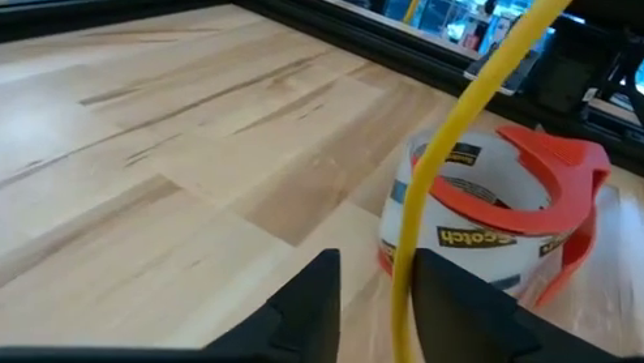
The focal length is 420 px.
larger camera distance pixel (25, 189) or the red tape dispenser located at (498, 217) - pixel (25, 189)
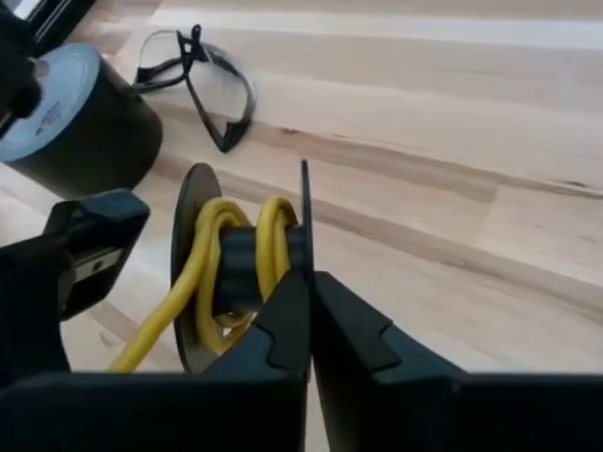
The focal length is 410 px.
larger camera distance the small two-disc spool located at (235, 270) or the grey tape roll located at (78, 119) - the grey tape roll
